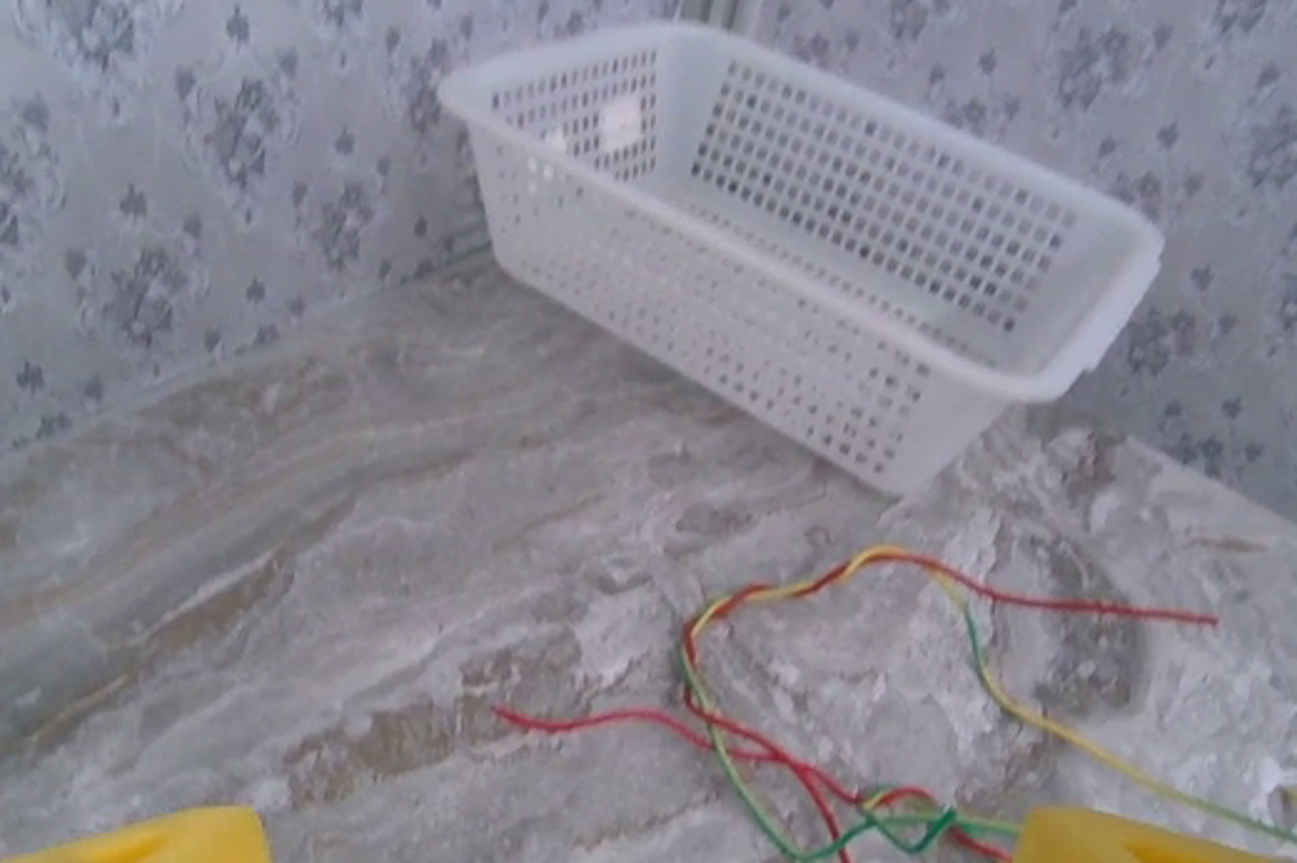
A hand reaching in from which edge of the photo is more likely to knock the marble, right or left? Left.
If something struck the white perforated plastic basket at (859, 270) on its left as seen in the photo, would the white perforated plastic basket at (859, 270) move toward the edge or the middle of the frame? The edge.
